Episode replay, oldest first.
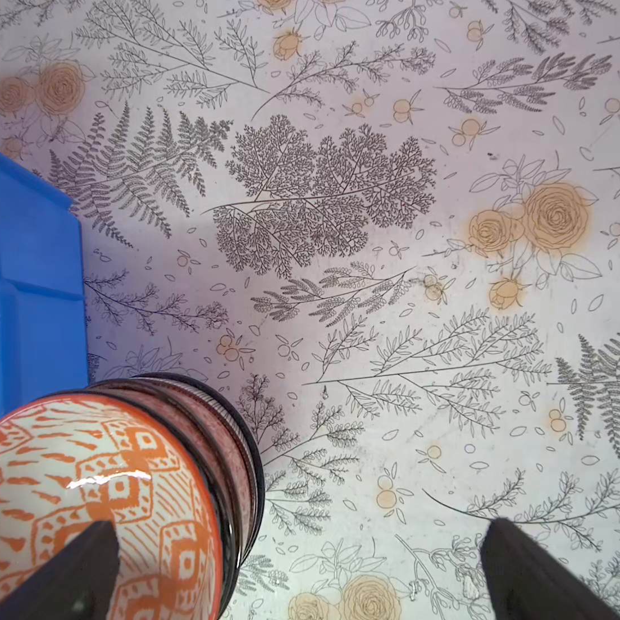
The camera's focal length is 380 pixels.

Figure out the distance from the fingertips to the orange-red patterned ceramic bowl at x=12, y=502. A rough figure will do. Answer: about 153 mm
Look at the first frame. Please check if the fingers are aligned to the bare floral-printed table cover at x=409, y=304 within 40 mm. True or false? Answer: false
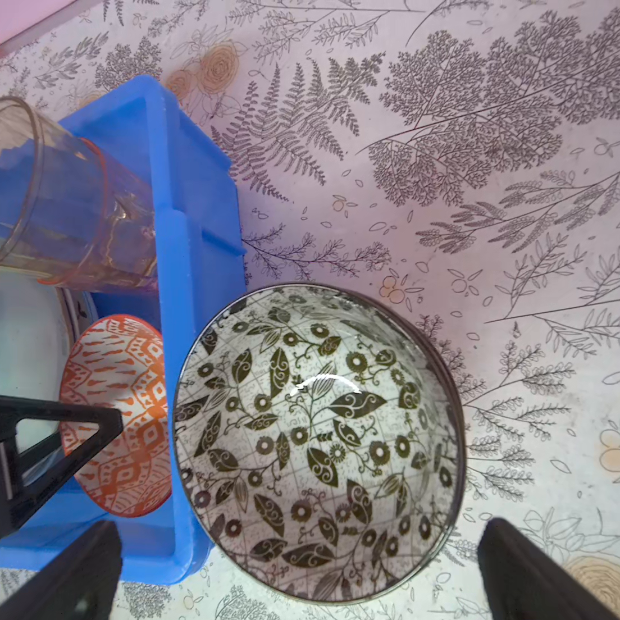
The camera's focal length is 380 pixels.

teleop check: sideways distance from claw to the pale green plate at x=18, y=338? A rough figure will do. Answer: left: 244 mm
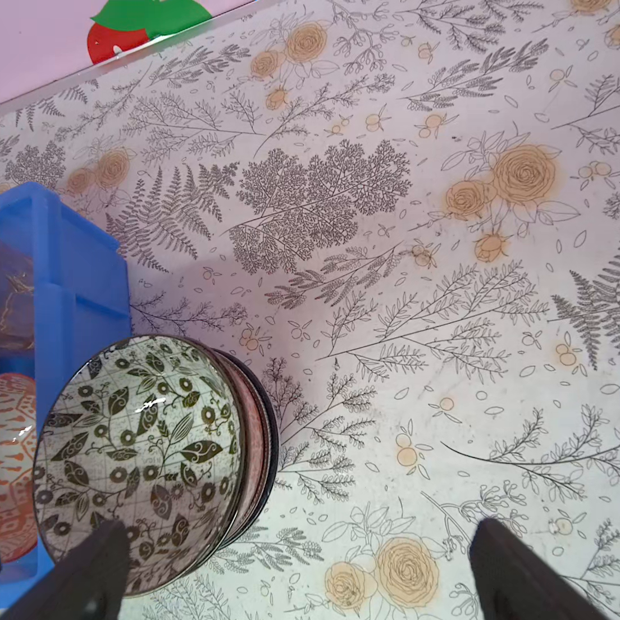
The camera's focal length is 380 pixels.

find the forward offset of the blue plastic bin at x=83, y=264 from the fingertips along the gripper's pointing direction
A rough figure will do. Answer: about 215 mm
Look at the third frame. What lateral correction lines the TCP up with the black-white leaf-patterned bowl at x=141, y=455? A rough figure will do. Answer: left: 96 mm
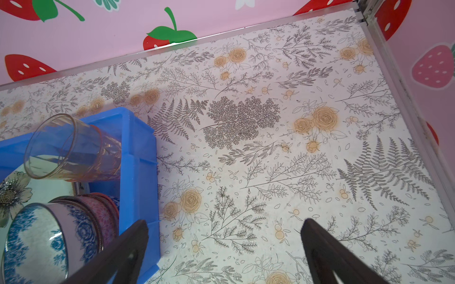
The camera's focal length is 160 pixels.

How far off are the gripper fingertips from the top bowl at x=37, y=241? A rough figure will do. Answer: about 218 mm
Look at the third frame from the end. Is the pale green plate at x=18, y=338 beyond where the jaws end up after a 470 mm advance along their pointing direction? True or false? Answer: false
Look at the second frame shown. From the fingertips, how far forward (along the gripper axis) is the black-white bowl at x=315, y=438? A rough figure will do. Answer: about 88 mm
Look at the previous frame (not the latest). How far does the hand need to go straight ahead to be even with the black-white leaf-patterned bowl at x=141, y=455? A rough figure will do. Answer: about 116 mm
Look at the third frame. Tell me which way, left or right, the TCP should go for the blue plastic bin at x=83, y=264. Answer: left
